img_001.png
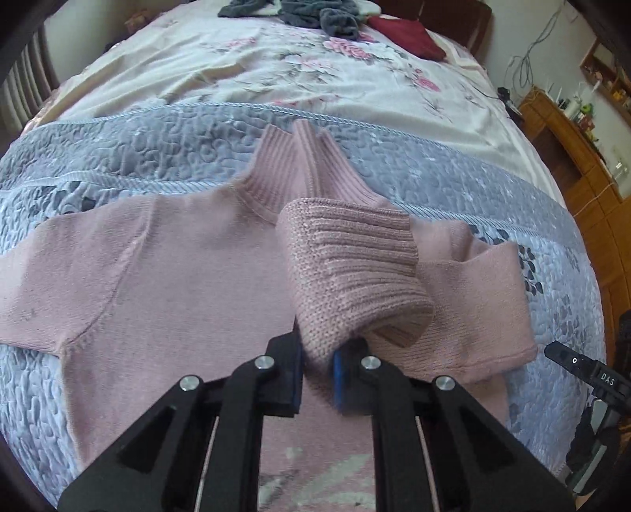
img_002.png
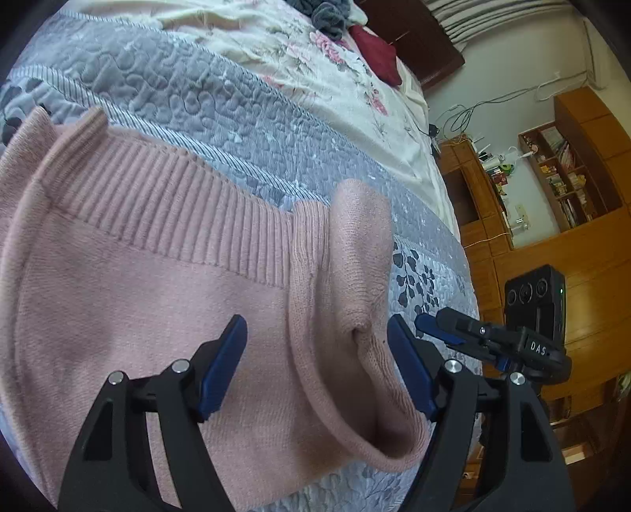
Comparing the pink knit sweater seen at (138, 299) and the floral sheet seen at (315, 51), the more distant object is the floral sheet.
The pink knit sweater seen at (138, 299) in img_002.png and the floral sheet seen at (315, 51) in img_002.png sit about 67 cm from each other.
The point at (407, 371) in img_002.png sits 9 cm from the camera.
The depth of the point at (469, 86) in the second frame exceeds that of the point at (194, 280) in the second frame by 117 cm.
